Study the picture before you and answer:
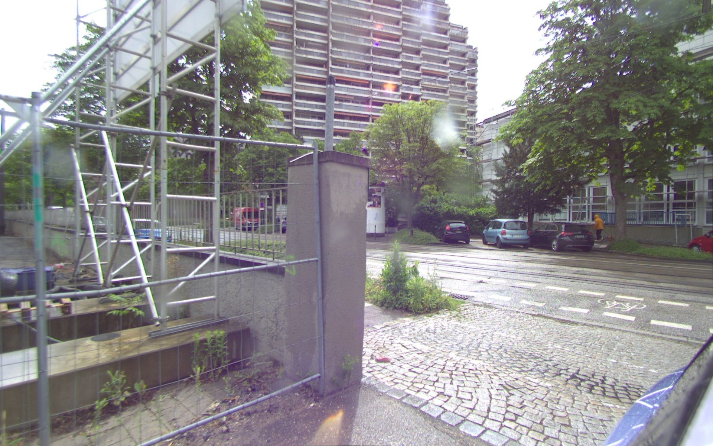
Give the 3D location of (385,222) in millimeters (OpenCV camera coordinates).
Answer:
(2675, 296, 29418)

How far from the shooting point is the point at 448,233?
916 inches

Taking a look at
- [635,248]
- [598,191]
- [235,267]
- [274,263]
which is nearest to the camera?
[274,263]

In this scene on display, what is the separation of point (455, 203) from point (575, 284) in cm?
2393

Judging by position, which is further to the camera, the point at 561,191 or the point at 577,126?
the point at 561,191

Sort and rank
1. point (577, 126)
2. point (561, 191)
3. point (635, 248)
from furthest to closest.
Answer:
1. point (561, 191)
2. point (635, 248)
3. point (577, 126)

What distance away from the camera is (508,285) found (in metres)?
8.95

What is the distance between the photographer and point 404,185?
2774 cm

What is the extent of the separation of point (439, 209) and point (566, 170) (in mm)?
10436

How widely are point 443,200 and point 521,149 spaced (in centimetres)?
987

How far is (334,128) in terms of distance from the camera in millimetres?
3346

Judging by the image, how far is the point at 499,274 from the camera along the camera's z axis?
1063 centimetres

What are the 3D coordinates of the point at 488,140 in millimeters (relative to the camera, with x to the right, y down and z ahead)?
(14830, -8171, 39937)

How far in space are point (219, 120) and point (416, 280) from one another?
6.17m

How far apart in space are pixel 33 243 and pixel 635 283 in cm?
1116

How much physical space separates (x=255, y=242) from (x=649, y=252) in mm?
18476

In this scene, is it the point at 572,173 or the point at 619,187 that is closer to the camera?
the point at 619,187

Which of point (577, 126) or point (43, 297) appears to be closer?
point (43, 297)

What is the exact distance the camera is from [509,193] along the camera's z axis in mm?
26208

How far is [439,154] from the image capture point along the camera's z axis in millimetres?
25967

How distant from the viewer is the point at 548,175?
2152 cm

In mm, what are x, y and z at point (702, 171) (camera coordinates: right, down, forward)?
(22025, -2882, 23119)

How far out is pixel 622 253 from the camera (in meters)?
16.8
